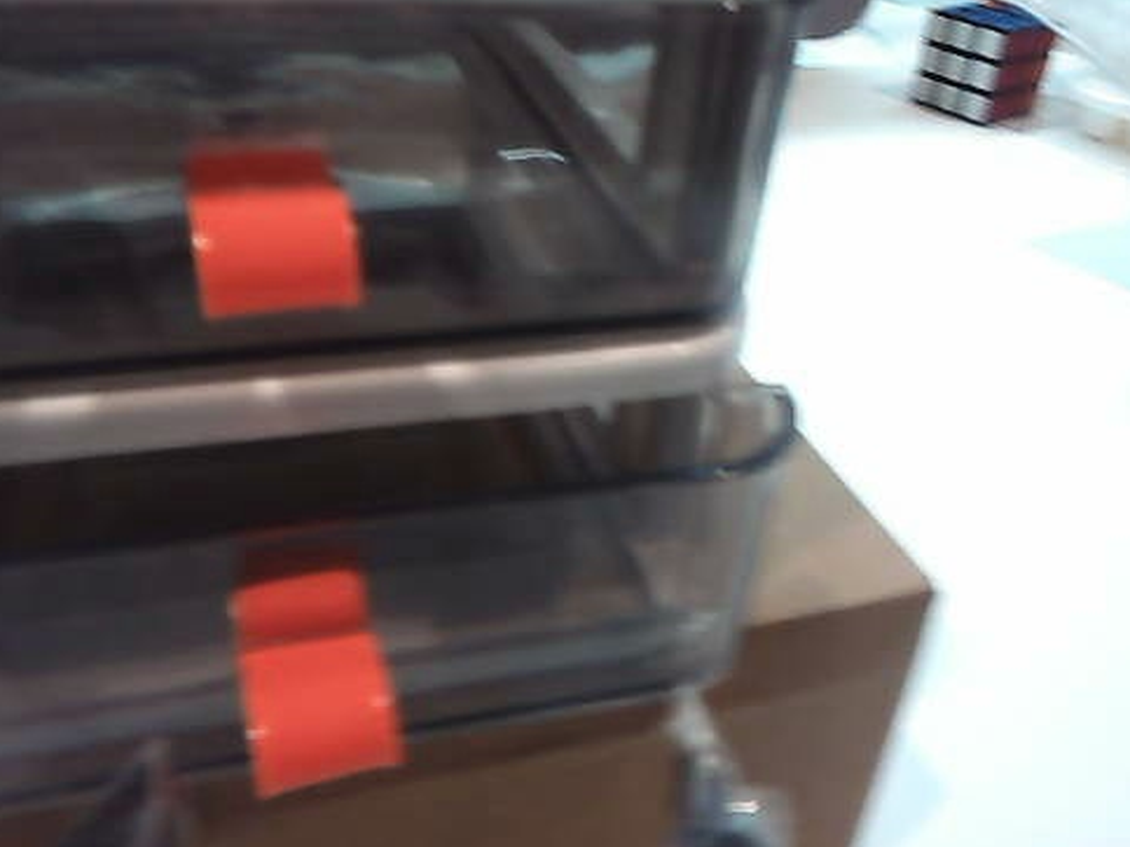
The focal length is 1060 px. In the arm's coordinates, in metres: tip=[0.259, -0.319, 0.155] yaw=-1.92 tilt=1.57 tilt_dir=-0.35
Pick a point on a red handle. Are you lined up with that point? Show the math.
Red handle: at (317, 712)
Spot straight below the gripper: below the picture
Offset right in the picture ≈ -0.015 m
Offset up in the picture ≈ 0.029 m
Picture right, in the arm's axes = (cos(yaw), sin(yaw)) = (cos(-1.92), sin(-1.92)) = (-0.342, -0.940)
Picture up, in the arm's axes = (-sin(yaw), cos(yaw)) = (0.940, -0.342)
Move = offset right * picture right + offset up * picture up = -0.015 * (-0.342, -0.940) + 0.029 * (0.940, -0.342) = (0.032, 0.004) m
New position = tip + move = (0.259, -0.319) + (0.032, 0.004) = (0.291, -0.315) m
Distance to move = sqrt(0.032^2 + 0.004^2) = 0.032 m
Lined up (within 0.02 m)? 0.032 >= 0.02, so no
